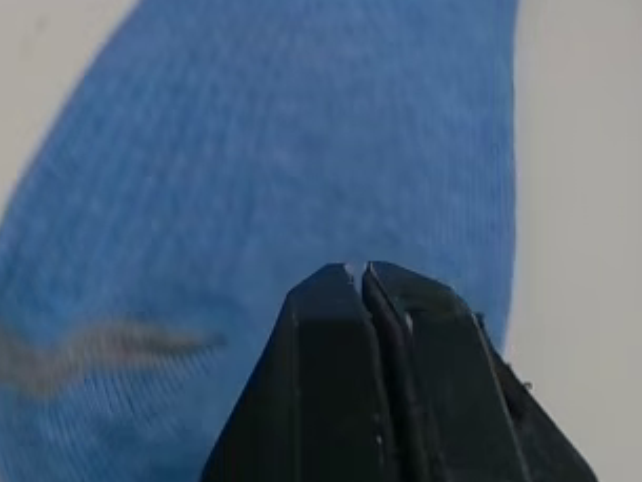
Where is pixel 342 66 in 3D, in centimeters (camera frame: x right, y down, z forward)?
(0.4, -3.1, 14.8)

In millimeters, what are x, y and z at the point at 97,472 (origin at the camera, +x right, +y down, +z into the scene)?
(-27, 28, 102)

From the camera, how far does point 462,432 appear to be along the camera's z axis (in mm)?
66

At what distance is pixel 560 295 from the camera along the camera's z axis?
127 millimetres

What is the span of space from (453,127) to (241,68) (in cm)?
3.9

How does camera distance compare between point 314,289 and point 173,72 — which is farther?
point 173,72

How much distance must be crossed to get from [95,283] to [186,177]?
0.02 m

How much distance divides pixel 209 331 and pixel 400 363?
0.05 meters

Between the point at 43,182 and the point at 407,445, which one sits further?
the point at 43,182

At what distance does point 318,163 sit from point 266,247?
18 millimetres

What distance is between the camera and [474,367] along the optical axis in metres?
0.07

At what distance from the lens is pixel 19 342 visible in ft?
0.38

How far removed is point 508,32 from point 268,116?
0.05 metres

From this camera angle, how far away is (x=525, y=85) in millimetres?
153

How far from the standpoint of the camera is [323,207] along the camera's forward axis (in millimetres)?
129

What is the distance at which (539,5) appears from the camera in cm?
16.8

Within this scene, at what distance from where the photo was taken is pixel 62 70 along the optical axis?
0.505 ft

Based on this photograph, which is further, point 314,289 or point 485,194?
point 485,194

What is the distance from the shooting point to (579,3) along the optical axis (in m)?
0.17

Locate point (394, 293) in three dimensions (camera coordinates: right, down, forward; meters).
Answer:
(0.007, 0.005, 0.083)

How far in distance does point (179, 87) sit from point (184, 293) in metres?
0.04
